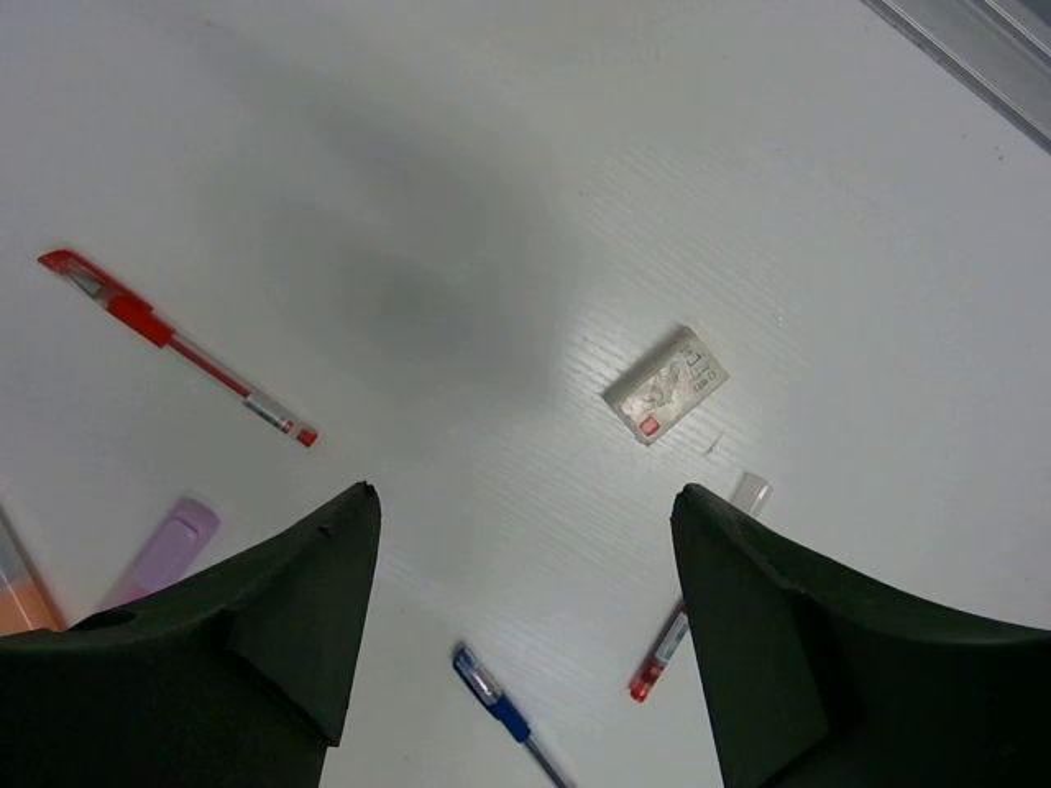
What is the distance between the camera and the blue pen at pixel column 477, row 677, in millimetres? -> 353
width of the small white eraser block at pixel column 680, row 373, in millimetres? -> 33
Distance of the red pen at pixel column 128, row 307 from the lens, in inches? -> 12.0
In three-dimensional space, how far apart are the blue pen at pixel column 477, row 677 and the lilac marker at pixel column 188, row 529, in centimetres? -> 16.9
